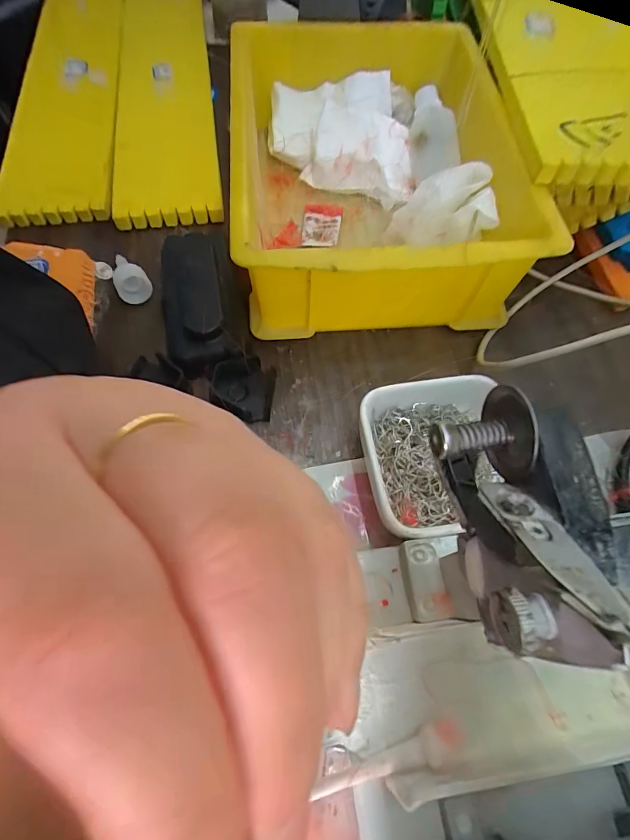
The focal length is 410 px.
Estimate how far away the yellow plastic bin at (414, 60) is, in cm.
28.9
